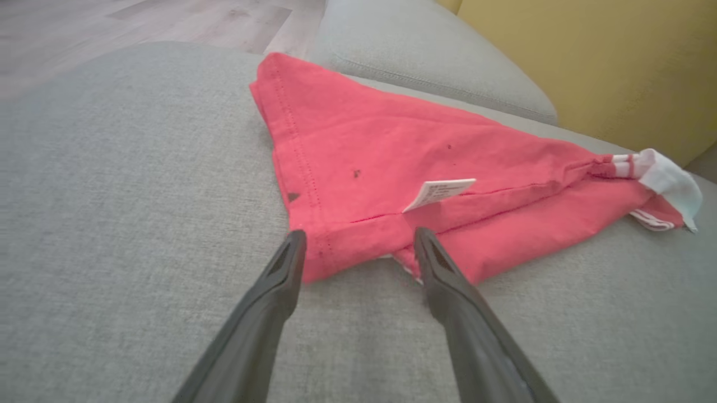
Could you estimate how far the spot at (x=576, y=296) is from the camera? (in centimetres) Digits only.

16.6

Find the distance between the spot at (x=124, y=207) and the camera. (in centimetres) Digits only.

14.1

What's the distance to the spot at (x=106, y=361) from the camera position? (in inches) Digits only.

3.9

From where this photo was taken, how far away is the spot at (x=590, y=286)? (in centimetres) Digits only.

17.4

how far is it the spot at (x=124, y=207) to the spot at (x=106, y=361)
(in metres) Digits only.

0.078

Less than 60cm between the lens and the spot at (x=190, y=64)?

Yes.

